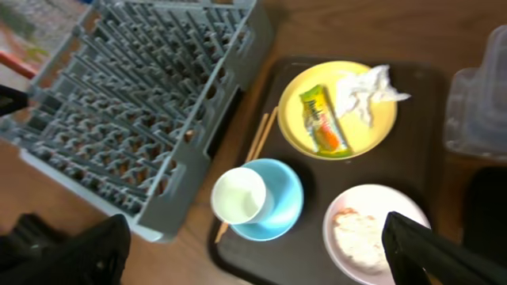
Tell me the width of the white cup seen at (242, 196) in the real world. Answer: roughly 3.2 inches
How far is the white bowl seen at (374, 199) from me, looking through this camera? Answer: roughly 13.1 inches
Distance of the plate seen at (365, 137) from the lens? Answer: roughly 15.8 inches
